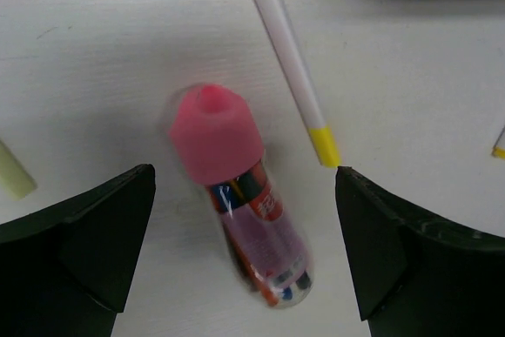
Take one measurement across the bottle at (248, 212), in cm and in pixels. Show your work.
Actual size ~ 13.7 cm
Edge pixels: (194, 87), (289, 305)
Size in the image = sqrt((289 - 194)**2 + (305 - 87)**2) = 238 px
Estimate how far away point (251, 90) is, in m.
0.193
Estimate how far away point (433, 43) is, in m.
0.213
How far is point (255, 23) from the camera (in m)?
0.181
